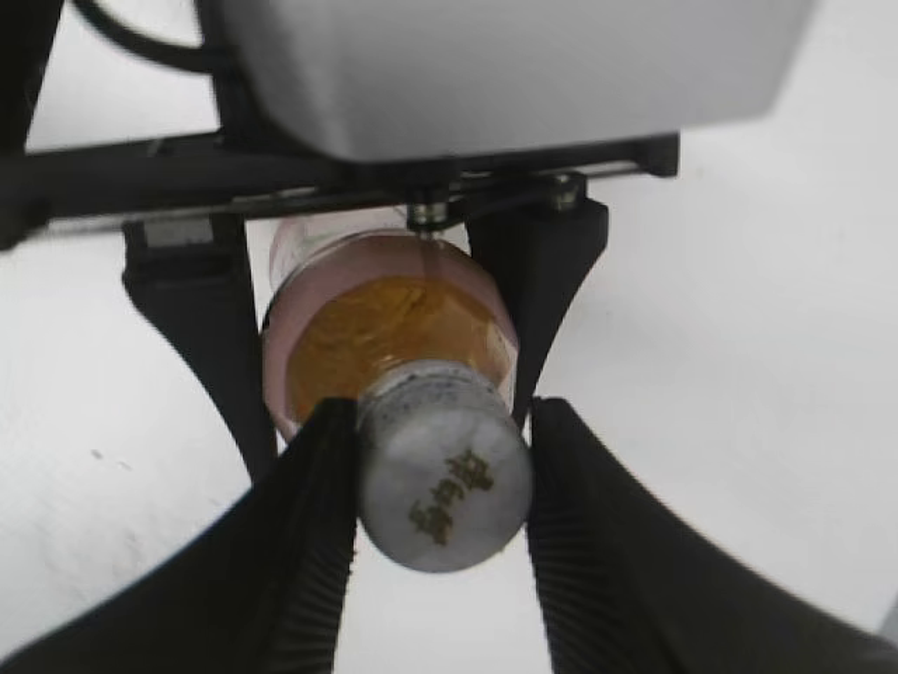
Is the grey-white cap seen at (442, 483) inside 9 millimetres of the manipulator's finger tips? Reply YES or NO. NO
